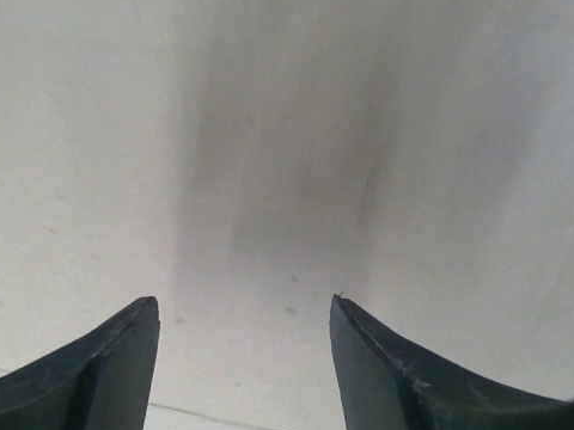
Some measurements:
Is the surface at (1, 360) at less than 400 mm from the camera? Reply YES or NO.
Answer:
YES
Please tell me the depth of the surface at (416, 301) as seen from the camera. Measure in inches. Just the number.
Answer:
7.0
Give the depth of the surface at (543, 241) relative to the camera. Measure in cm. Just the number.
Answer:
16.2
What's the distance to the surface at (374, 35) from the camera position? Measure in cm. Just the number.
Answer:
14.5
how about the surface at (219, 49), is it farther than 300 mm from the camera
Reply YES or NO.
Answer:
NO
